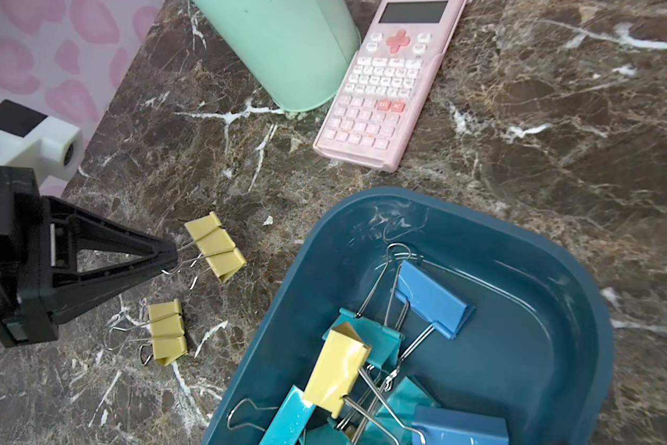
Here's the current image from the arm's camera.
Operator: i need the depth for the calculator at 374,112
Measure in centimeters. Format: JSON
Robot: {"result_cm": 29}
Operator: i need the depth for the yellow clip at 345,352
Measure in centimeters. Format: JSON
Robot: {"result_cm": 22}
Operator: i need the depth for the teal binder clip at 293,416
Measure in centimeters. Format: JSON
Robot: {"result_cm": 23}
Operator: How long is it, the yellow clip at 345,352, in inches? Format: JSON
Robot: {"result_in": 2}
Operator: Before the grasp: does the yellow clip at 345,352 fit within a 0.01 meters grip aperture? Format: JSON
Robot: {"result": false}
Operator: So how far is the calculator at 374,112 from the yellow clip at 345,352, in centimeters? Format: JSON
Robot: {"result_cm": 18}
